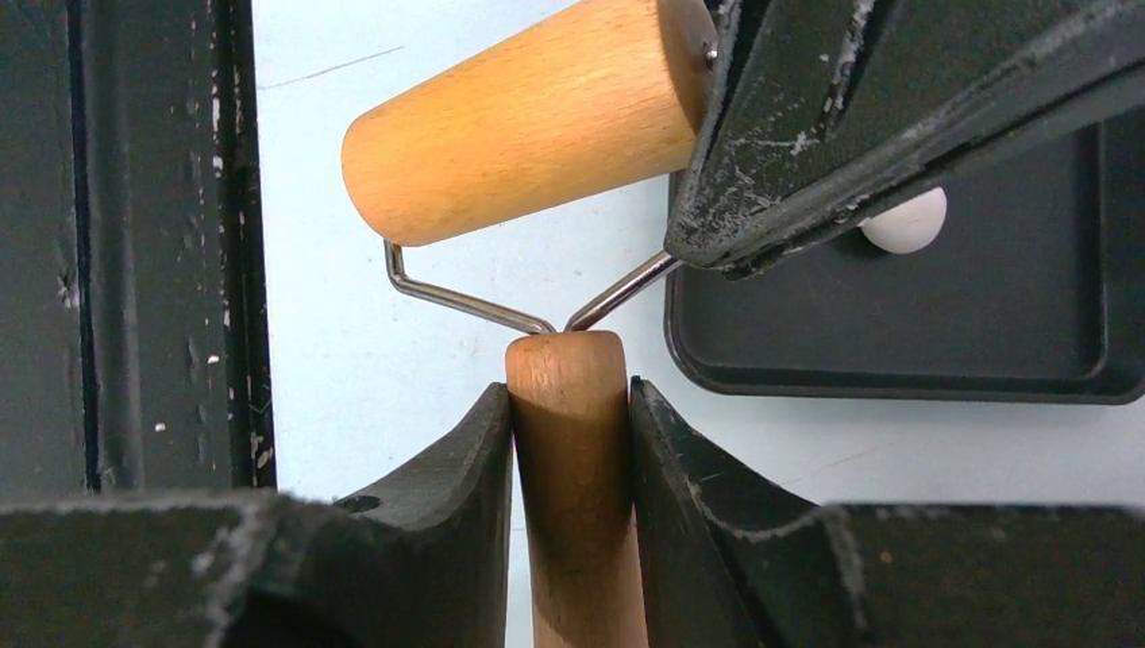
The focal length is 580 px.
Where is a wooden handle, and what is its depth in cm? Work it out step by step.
Position in the image: (562, 115)
Edges: (509, 39), (558, 204)
Apparent span = sqrt((558 - 509)**2 + (204 - 39)**2) = 172 px
Real span ~ 3.7 cm
Distance = focal length * real span / apparent span = 580 * 3.7 / 172 = 12.5 cm
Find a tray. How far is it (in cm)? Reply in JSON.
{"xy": [999, 316], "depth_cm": 37.8}
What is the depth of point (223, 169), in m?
0.28
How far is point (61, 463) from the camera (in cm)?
25.8
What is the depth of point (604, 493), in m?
0.12
